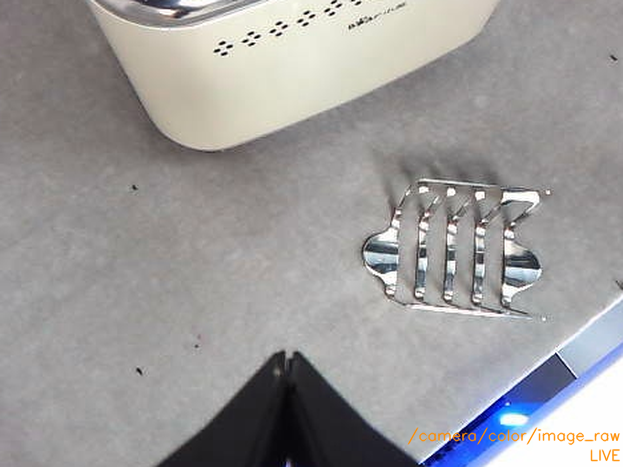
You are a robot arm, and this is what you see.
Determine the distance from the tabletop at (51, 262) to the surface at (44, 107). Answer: 11.0 centimetres
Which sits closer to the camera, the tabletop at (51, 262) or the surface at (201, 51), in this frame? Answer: the surface at (201, 51)
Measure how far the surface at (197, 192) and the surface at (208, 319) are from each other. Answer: 8.7 centimetres
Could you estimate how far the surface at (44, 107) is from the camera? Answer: 41.5 centimetres
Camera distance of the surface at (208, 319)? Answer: 39.2 centimetres
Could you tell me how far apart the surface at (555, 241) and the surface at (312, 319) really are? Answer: 17.4 centimetres
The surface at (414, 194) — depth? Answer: 41.9 centimetres
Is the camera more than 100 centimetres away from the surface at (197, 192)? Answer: no
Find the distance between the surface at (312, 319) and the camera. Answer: 39.7 centimetres
